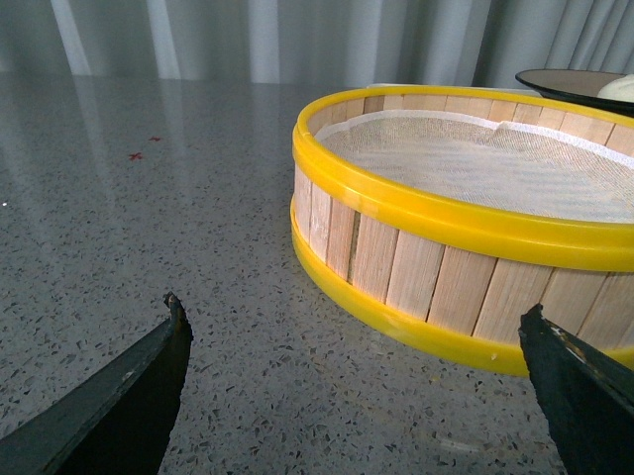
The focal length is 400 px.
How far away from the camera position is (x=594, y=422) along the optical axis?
7.6 cm

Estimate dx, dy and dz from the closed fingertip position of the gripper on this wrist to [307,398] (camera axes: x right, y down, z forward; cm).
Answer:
(-1.2, 3.5, 4.1)

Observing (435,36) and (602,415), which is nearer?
(602,415)

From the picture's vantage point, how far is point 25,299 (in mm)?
181

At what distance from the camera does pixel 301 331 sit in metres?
0.17

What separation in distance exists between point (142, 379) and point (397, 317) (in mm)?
110

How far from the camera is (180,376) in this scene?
0.302ft

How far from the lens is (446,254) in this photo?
5.55 inches

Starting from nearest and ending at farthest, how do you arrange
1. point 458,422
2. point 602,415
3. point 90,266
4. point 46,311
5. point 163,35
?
1. point 602,415
2. point 458,422
3. point 46,311
4. point 90,266
5. point 163,35

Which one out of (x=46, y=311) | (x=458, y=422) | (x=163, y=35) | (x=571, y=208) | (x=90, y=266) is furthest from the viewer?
(x=163, y=35)

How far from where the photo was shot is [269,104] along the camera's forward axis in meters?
0.54

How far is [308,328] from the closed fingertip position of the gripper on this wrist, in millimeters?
75

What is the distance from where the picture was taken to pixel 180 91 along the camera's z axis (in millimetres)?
583

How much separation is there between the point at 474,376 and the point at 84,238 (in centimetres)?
21.7

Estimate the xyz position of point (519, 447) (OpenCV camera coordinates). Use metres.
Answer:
(0.068, 0.068, 0.131)

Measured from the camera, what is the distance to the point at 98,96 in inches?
21.02

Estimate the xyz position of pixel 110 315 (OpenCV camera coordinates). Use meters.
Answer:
(-0.092, 0.032, 0.175)

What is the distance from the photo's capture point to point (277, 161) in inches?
13.59

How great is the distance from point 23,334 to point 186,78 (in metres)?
0.57

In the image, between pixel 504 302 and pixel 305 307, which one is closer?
pixel 504 302

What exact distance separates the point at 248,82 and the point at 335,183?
0.56 meters

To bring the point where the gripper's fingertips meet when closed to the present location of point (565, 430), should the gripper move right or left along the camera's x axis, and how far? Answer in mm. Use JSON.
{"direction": "right", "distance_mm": 45}

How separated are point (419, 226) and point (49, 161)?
1.066 feet

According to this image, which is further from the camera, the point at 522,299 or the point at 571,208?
the point at 571,208

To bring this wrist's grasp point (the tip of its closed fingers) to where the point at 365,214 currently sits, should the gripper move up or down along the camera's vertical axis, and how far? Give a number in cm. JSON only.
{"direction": "up", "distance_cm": 3.3}

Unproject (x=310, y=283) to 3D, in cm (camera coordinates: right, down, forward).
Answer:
(-0.3, 2.1, 20.2)

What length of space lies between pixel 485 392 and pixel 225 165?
10.31 inches
